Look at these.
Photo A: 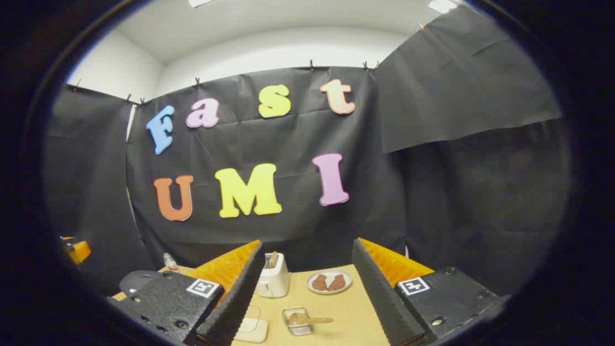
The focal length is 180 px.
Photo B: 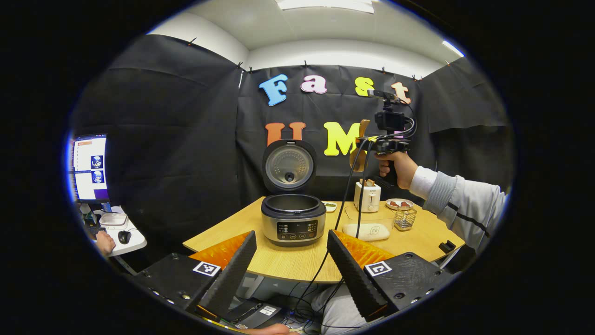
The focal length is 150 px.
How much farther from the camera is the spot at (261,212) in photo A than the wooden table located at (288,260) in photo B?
54.1 cm
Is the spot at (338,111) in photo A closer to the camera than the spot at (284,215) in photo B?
no
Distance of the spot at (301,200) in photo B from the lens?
53.3 cm
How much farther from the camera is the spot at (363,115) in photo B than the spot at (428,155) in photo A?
30.4 cm
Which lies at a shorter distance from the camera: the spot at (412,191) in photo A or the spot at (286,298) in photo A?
the spot at (286,298) in photo A
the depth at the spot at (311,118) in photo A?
95.5 cm
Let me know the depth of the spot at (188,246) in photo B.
33.3 cm
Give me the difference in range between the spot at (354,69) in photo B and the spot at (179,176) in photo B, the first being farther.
28.2 cm
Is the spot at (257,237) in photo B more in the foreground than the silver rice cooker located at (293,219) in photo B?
no
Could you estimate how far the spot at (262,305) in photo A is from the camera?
48.3 cm
